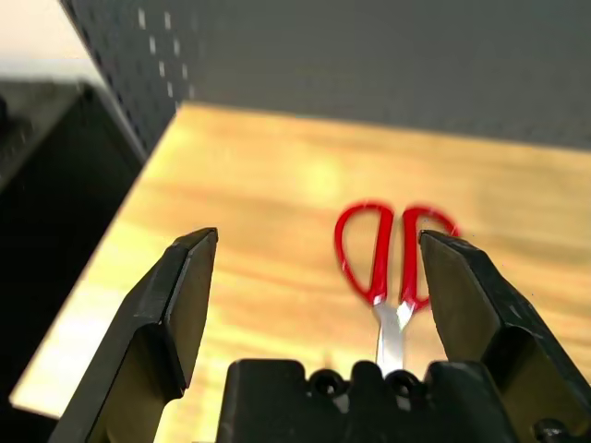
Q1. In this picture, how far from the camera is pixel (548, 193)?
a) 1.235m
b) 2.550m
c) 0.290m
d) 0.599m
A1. c)

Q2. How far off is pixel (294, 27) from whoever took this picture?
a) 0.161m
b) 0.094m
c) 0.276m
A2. c)

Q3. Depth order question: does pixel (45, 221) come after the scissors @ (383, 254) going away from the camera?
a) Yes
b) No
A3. a)

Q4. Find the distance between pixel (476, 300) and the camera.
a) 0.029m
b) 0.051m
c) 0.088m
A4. c)

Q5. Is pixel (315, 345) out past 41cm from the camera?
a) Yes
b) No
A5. b)

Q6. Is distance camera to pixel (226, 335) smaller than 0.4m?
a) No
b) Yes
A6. b)

